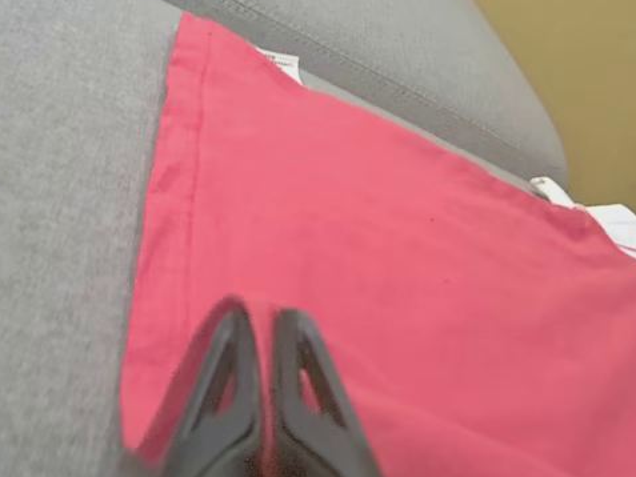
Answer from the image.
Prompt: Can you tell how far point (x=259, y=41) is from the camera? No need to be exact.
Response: The depth is 56cm.

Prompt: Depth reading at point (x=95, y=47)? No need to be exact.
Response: About 27cm from the camera.

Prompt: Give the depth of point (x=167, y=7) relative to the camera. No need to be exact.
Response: Roughly 36cm.

